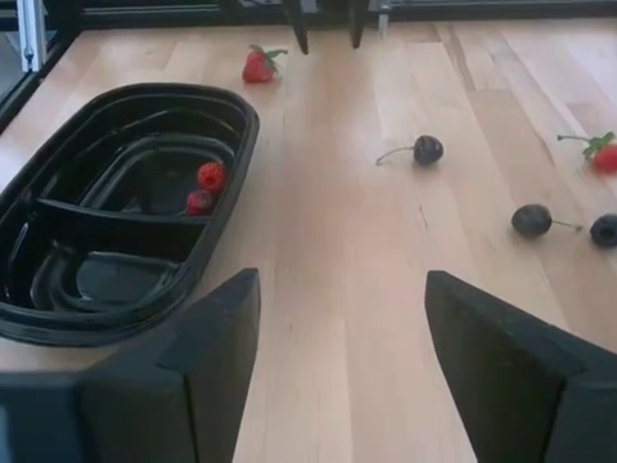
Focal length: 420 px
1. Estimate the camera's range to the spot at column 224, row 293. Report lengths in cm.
9.1cm
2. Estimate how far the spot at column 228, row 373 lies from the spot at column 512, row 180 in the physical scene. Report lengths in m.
0.338m
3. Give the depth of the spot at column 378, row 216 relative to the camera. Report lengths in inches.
13.0in
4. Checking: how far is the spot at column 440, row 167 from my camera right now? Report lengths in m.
0.366m
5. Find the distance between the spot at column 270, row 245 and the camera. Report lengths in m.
0.314m
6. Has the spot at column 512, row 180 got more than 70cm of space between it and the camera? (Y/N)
N
